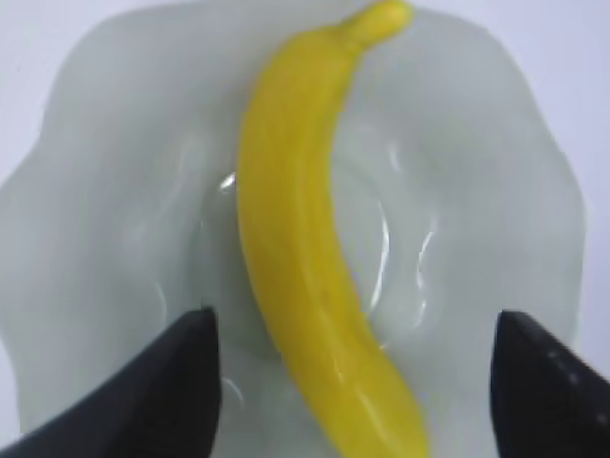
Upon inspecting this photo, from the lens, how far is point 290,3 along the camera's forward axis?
0.212 metres

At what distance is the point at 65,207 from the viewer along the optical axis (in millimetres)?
218

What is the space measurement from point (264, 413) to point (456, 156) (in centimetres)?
14.1

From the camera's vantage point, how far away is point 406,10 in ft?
0.688

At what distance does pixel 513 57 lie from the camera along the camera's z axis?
11.34 inches

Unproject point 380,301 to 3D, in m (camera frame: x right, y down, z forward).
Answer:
(0.035, 0.033, 0.285)

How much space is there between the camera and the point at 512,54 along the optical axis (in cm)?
29.0

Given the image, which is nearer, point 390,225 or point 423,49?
point 423,49

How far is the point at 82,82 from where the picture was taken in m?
0.203

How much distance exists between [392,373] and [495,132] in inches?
4.16

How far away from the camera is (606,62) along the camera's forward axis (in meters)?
0.301

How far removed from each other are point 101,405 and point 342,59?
0.526 ft

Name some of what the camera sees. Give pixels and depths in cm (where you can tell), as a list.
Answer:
- green glass plate (104, 188)
- banana (316, 250): 24.3 cm

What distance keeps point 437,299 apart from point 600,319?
97 mm

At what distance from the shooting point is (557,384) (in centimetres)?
8.9

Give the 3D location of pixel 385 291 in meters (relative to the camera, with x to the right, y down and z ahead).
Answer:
(0.038, 0.029, 0.286)

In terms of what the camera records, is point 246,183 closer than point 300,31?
No

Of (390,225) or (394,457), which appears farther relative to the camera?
(390,225)
